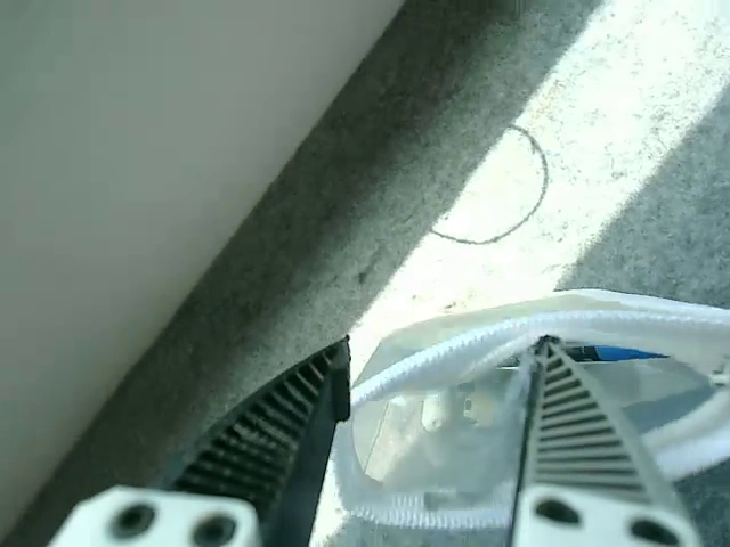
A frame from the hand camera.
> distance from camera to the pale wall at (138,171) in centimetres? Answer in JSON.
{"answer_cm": 37}
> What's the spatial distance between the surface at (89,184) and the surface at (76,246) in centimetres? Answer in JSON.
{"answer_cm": 5}
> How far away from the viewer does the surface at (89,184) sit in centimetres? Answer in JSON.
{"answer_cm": 35}
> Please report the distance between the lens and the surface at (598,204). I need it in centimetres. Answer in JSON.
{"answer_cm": 33}
